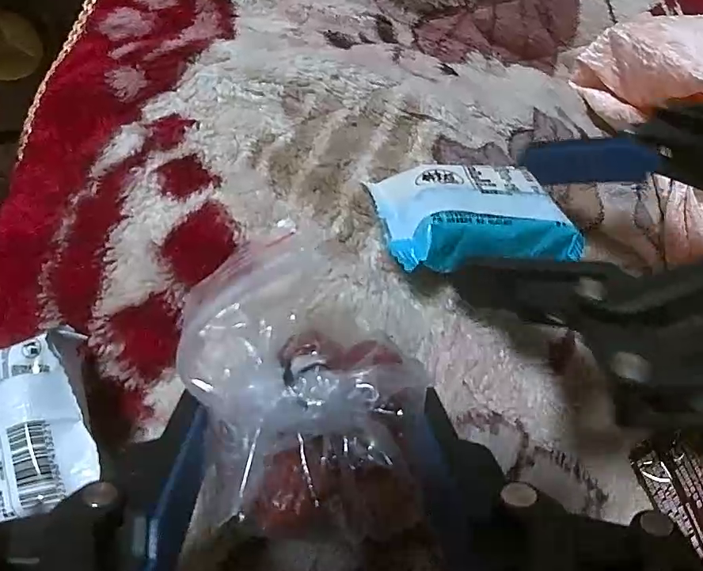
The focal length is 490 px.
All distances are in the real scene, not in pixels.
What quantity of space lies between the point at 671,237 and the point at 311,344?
0.732ft

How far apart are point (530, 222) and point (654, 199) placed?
0.512 feet

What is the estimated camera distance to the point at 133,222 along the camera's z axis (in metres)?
0.15

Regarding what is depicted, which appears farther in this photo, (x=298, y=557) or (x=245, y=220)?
(x=245, y=220)

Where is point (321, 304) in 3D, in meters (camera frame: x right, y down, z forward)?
(-0.009, 0.006, 0.146)

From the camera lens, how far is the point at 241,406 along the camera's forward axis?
0.316ft

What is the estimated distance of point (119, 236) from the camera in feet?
0.48

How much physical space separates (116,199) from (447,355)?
4.89 inches

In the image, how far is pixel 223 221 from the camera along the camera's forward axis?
0.15 metres

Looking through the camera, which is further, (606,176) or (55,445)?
(606,176)

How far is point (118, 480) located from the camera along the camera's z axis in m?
0.08

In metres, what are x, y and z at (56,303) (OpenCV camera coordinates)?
(-0.092, 0.006, 0.132)

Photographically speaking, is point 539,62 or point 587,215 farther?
point 539,62

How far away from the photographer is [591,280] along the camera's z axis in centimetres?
11.8

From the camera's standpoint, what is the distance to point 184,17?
0.21 metres

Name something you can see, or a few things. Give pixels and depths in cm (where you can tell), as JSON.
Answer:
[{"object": "white printed packet", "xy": [13, 434], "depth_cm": 9.6}, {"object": "clear plastic bag", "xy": [305, 405]}, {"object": "plush flowered blanket", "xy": [393, 30], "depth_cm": 25.1}]

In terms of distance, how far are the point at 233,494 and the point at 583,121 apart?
28.4 centimetres

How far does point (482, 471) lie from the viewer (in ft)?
0.28
